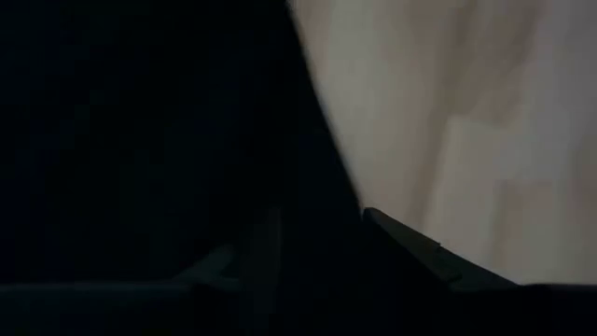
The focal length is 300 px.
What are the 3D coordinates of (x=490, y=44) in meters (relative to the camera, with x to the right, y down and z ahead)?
(0.132, -0.088, 0.209)

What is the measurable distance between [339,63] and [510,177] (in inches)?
5.54

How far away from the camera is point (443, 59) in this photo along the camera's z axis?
0.679ft

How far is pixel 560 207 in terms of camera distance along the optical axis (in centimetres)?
20.5

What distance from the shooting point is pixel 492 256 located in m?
0.202

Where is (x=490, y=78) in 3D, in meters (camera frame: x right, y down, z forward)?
(0.132, -0.064, 0.208)

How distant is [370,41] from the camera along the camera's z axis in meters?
0.205

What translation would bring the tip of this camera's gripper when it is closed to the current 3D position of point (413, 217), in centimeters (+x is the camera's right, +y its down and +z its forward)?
(6.5, 1.2, 9.1)

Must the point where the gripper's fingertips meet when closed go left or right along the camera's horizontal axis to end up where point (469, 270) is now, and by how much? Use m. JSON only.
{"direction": "right", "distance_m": 0.026}

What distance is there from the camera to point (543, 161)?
0.206m

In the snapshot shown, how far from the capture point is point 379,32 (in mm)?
205

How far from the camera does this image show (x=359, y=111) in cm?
20.2

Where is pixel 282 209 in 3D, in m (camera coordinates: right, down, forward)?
(-0.011, 0.023, 0.182)

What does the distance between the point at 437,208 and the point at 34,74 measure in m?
0.272

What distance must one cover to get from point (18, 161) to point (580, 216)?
1.199 feet

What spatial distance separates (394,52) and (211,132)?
0.438 ft

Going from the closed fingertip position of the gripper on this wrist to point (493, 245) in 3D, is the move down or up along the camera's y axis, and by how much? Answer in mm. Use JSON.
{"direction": "down", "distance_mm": 31}

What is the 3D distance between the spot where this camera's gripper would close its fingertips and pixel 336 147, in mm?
96

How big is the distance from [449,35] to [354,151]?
0.106 meters

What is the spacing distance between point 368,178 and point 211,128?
0.107 metres

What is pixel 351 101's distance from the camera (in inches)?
7.96

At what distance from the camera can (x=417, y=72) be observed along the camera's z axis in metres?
0.206
